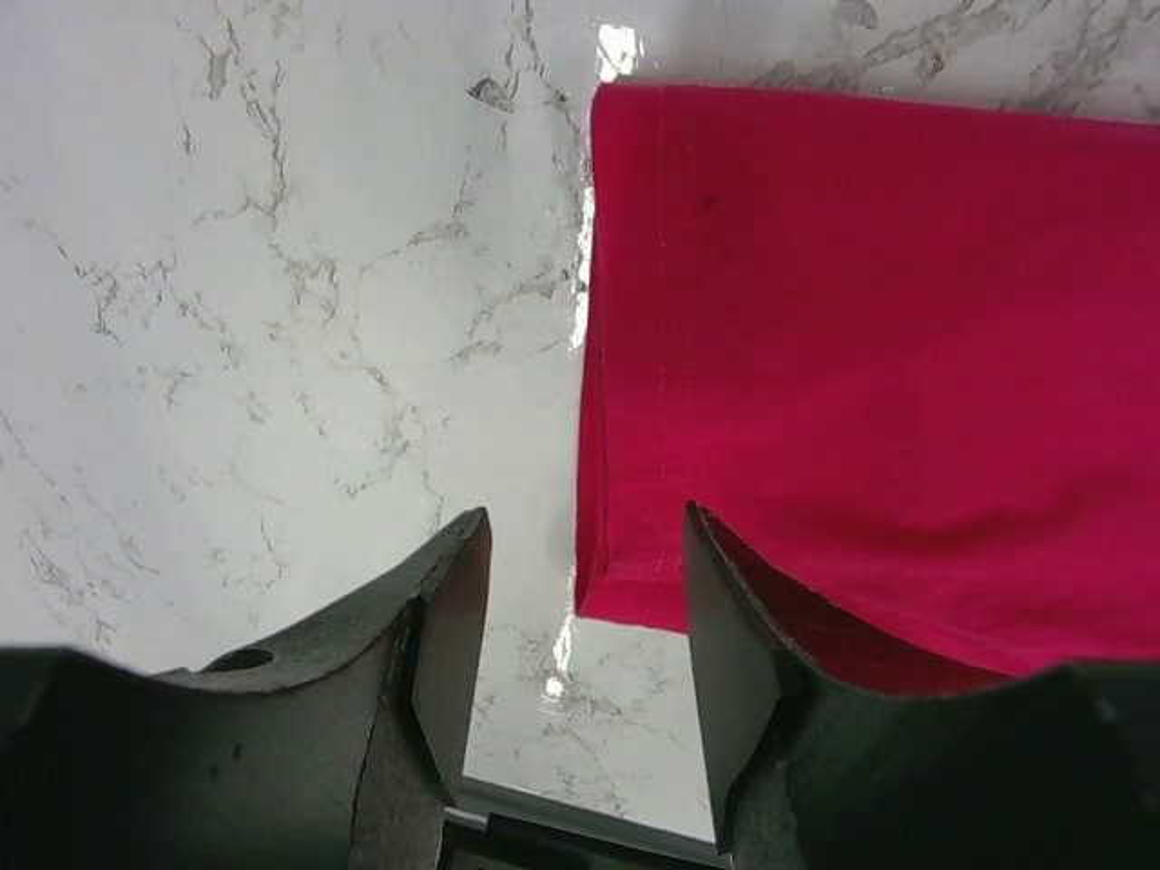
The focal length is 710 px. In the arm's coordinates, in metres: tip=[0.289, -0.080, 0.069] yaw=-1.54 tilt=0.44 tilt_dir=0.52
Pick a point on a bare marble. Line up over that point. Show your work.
Bare marble: at (296, 222)
Where the gripper would land: (621, 426)
Error right in the picture ≈ -0.093 m
Error up in the picture ≈ 0.048 m
Picture right, in the arm's axes = (cos(yaw), sin(yaw)) = (cos(-1.54), sin(-1.54)) = (0.031, -1.000)
Picture up, in the arm's axes = (-sin(yaw), cos(yaw)) = (1.000, 0.031)
Move = error right × picture right + error up × picture up = -0.093 × (0.031, -1.000) + 0.048 × (1.000, 0.031) = (0.045, 0.094) m
New position = tip + move = (0.289, -0.080) + (0.045, 0.094) = (0.334, 0.014) m
Distance to move = √(0.045² + 0.094²) = 0.104 m
Lined up before moving (within 0.02 m)? 0.104 ≥ 0.02, so no
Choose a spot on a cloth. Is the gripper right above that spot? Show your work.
Cloth: at (876, 312)
Where the gripper would land: (621, 426)
Error right in the picture ≈ 0.058 m
Error up in the picture ≈ 0.036 m
Picture right, in the arm's axes = (cos(yaw), sin(yaw)) = (cos(-1.54), sin(-1.54)) = (0.031, -1.000)
Picture up, in the arm's axes = (-sin(yaw), cos(yaw)) = (1.000, 0.031)
Move = error right × picture right + error up × picture up = 0.058 × (0.031, -1.000) + 0.036 × (1.000, 0.031) = (0.038, -0.057) m
New position = tip + move = (0.289, -0.080) + (0.038, -0.057) = (0.327, -0.137) m
Distance to move = √(0.038² + (-0.057)²) = 0.069 m
Lined up (within 0.02 m)? 0.069 ≥ 0.02, so no
